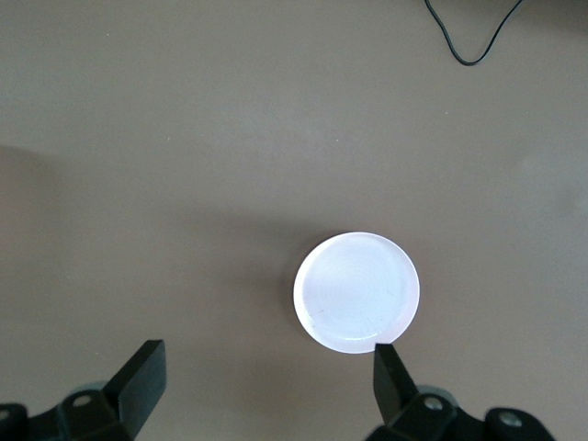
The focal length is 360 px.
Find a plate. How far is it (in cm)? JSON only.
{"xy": [356, 284], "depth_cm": 53.0}
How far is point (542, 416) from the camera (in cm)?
57.0
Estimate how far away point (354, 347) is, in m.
0.537
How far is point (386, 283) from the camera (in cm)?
53.0
